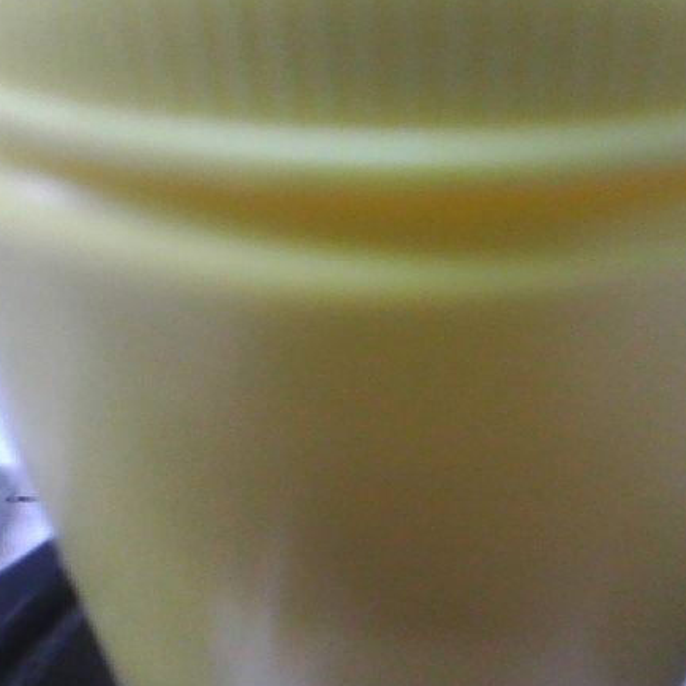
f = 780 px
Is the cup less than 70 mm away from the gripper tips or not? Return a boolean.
False
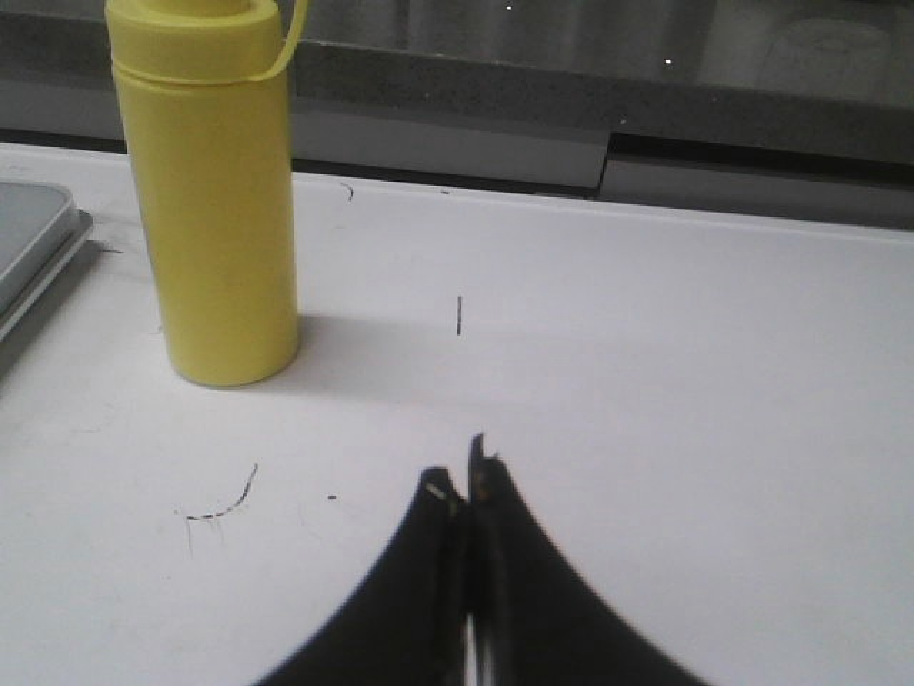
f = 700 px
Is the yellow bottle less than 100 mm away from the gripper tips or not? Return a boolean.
False
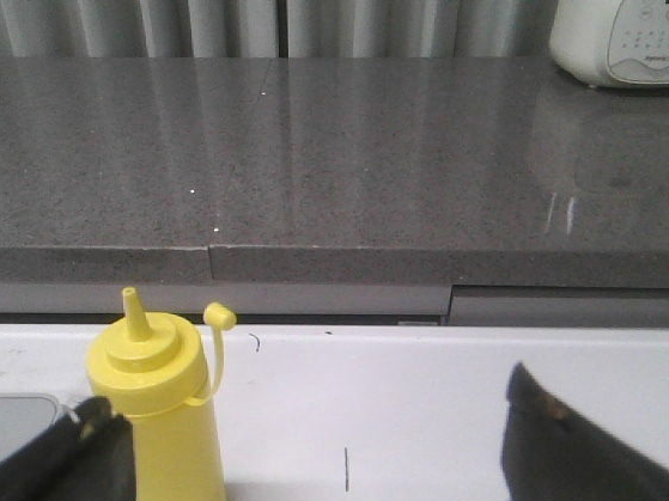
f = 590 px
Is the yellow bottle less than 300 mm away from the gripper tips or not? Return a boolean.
True
